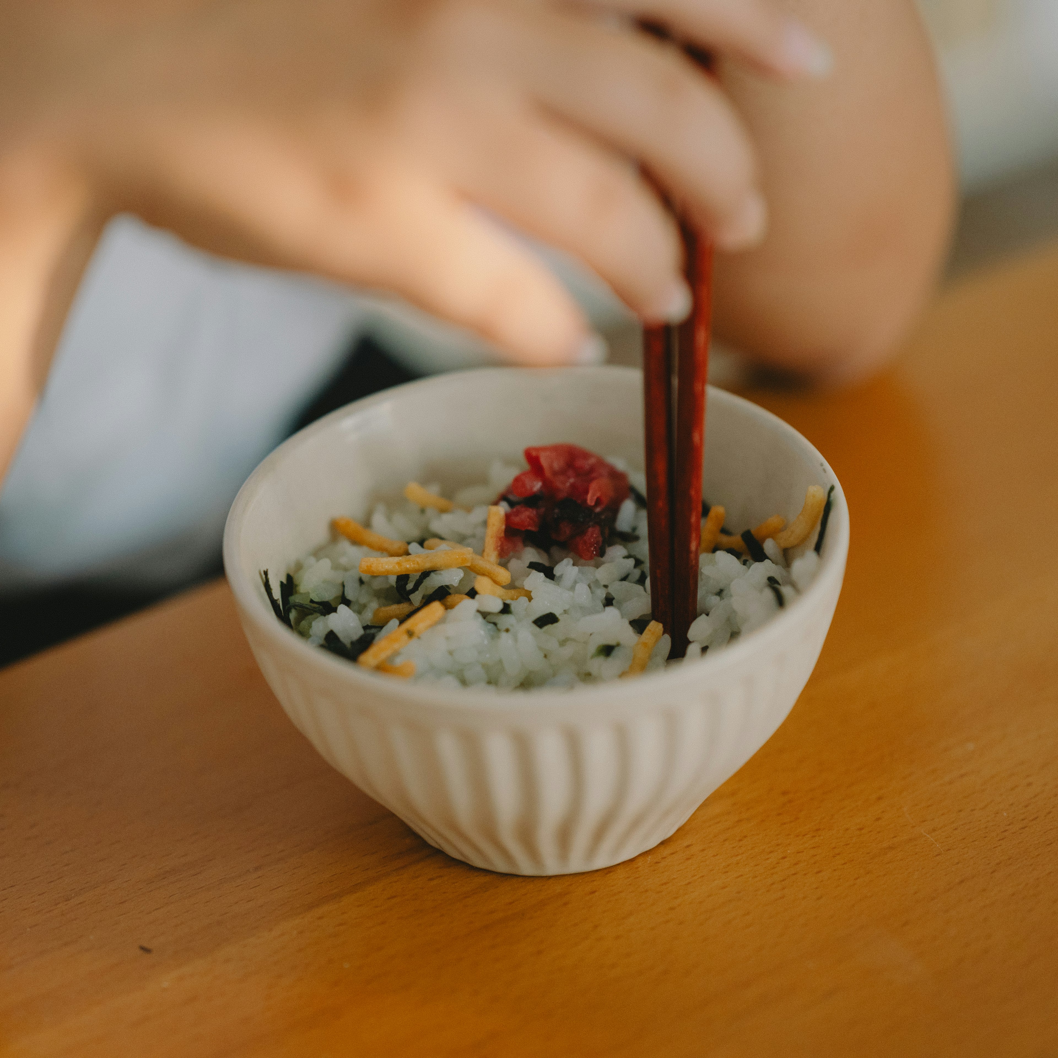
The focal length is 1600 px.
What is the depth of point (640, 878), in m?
0.318
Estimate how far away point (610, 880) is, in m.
0.318
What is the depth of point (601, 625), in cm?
31.4
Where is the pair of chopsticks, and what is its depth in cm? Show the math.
Pixel: (677, 429)
Opposite edges: (672, 652), (688, 49)
Span in the image = sqrt((688 - 672)^2 + (652 - 49)^2) = 603 px
Actual span: about 11.7 cm
Depth = focal length * actual span / span in the image = 1600 * 11.7 / 603 = 31.0 cm
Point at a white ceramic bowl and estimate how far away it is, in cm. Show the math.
Pixel: (529, 740)
Opposite edges: (229, 520), (783, 718)
Span in the image = sqrt((783 - 229)^2 + (718 - 520)^2) = 588 px
Actual span: about 10.8 cm
Depth = focal length * actual span / span in the image = 1600 * 10.8 / 588 = 29.4 cm
